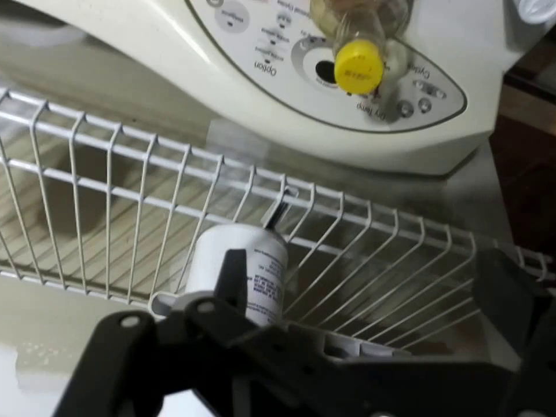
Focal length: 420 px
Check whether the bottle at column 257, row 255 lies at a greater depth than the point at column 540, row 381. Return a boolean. True
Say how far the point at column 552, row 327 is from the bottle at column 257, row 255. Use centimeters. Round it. It comes to 25 centimeters.
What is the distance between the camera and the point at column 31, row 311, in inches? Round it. Looks like 21 inches.
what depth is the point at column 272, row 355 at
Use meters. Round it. 0.09 meters.
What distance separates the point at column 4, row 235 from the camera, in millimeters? It's roughly 429 millimeters from the lens.
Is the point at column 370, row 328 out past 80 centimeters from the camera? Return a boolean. False
